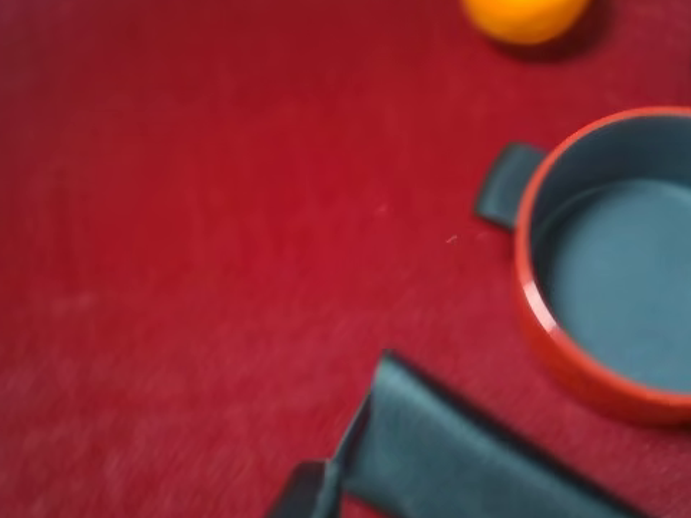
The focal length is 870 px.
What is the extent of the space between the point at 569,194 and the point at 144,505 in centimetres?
26.0

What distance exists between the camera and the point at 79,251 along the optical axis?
1.563ft

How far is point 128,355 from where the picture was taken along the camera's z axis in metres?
0.452

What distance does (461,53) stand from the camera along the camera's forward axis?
0.508 metres

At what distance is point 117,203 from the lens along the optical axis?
0.486 metres

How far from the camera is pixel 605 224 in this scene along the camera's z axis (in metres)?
0.453

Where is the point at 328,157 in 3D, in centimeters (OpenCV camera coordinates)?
(-1.0, -5.7, 48.8)

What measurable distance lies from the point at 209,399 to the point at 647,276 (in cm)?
23.1

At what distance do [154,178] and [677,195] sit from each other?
0.933 feet

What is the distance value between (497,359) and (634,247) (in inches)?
3.69

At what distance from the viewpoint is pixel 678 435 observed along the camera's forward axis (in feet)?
1.368

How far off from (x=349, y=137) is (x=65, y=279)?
172mm

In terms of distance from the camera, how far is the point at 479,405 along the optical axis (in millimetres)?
429

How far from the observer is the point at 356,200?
477 millimetres

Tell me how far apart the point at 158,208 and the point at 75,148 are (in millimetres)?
64

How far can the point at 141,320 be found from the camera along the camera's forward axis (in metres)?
0.459

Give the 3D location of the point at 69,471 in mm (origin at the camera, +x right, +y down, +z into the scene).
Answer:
(-133, 102, 432)

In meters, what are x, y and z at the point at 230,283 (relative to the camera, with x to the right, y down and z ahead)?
(-0.061, 0.013, 0.463)

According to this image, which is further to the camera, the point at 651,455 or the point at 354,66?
the point at 354,66
